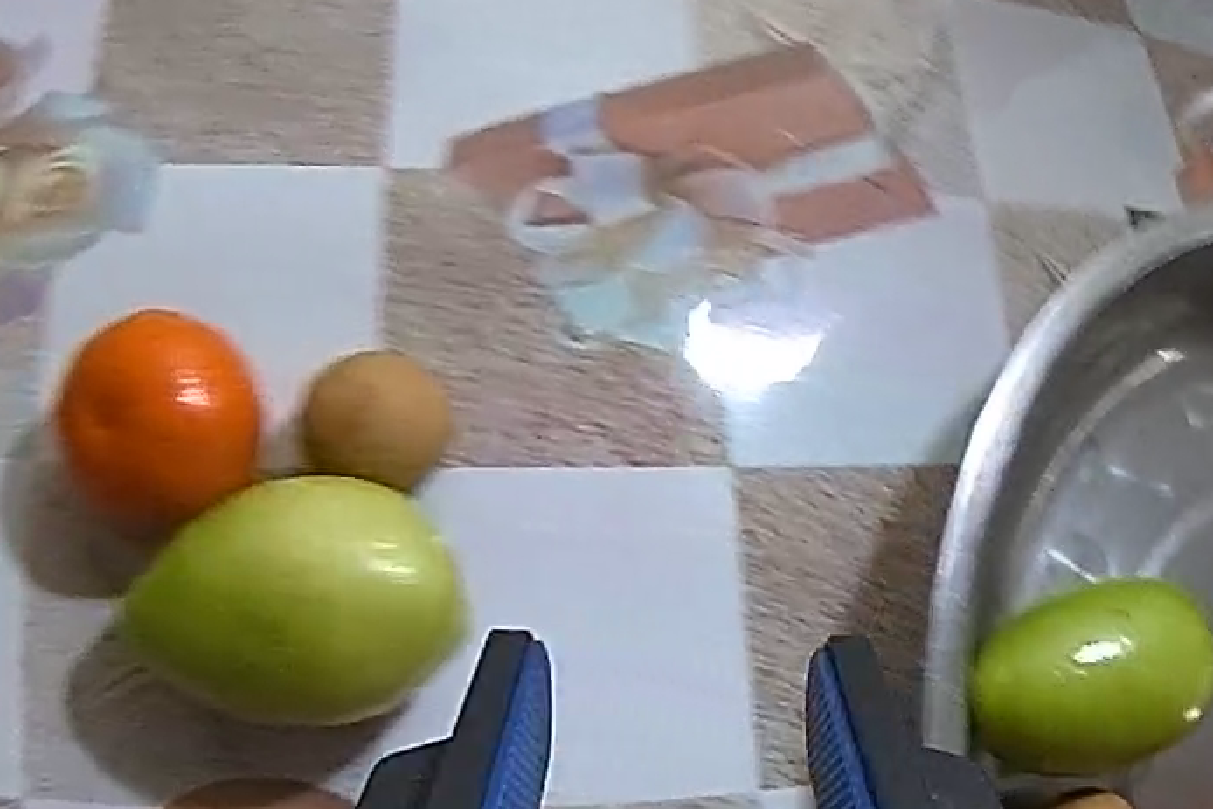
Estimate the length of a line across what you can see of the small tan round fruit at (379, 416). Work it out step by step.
Actual span ≈ 2.5 cm
Edges: (306, 400), (449, 433)
Apparent span = sqrt((449 - 306)^2 + (433 - 400)^2) = 147 px
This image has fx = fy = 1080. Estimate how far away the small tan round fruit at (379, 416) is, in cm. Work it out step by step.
Distance = focal length * actual span / apparent span = 1080 * 2.5 / 147 = 18.4 cm
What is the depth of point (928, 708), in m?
0.166
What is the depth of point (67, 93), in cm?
19.8
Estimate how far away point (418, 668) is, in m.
0.157
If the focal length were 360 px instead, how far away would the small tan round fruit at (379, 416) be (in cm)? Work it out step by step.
Distance = focal length * actual span / apparent span = 360 * 2.5 / 147 = 6.1 cm
